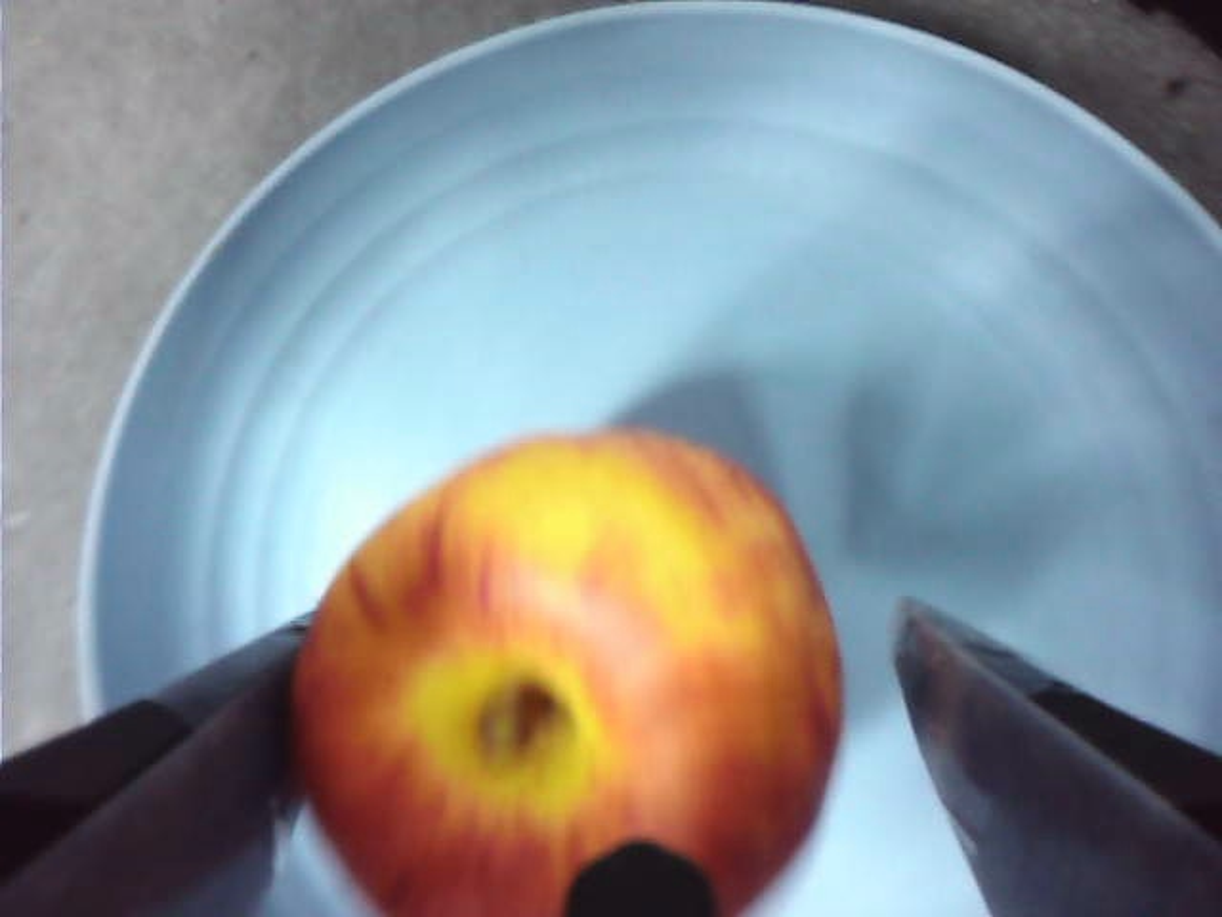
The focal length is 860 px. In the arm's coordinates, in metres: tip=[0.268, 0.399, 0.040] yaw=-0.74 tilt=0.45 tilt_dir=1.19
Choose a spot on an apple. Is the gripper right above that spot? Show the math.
Apple: pixel (568, 698)
Spot straight below the gripper: (625, 622)
Offset right in the picture ≈ 0.001 m
Offset up in the picture ≈ -0.001 m
Picture right, in the arm's axes = (cos(yaw), sin(yaw)) = (cos(-0.74), sin(-0.74)) = (0.738, -0.674)
Picture up, in the arm's axes = (-sin(yaw), cos(yaw)) = (0.674, 0.738)
Move = offset right × picture right + offset up × picture up = 0.001 × (0.738, -0.674) + (-0.001) × (0.674, 0.738) = (0.000, -0.001) m
Target = tip + move = (0.268, 0.399) + (0.000, -0.001) = (0.268, 0.398) m
Distance to move = √(0.000² + (-0.001)²) = 0.001 m
Lined up (within 0.02 m)? 0.001 < 0.02, so yes
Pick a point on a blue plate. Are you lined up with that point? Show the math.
Blue plate: pixel (575, 230)
Spot straight below the gripper: (625, 622)
Offset right in the picture ≈ -0.013 m
Offset up in the picture ≈ 0.067 m
Picture right, in the arm's axes = (cos(yaw), sin(yaw)) = (cos(-0.74), sin(-0.74)) = (0.738, -0.674)
Picture up, in the arm's axes = (-sin(yaw), cos(yaw)) = (0.674, 0.738)
Move = offset right × picture right + offset up × picture up = -0.013 × (0.738, -0.674) + 0.067 × (0.674, 0.738) = (0.036, 0.058) m
Target = tip + move = (0.268, 0.399) + (0.036, 0.058) = (0.304, 0.457) m
Distance to move = √(0.036² + 0.058²) = 0.068 m
Lined up (within 0.02 m)? 0.068 ≥ 0.02, so no
